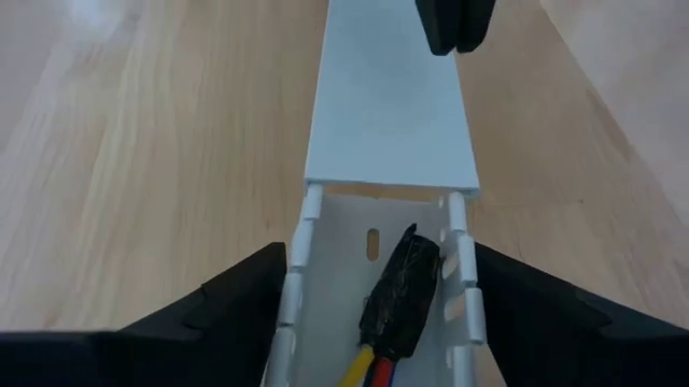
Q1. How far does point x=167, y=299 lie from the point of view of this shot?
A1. Approximately 12.5 centimetres.

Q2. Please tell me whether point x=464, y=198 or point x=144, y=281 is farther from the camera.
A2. Point x=144, y=281.

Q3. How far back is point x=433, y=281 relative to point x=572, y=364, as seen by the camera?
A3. Approximately 3.5 centimetres.

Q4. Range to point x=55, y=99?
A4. Approximately 17.3 centimetres.

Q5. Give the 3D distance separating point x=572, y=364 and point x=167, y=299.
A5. Approximately 12.3 centimetres.

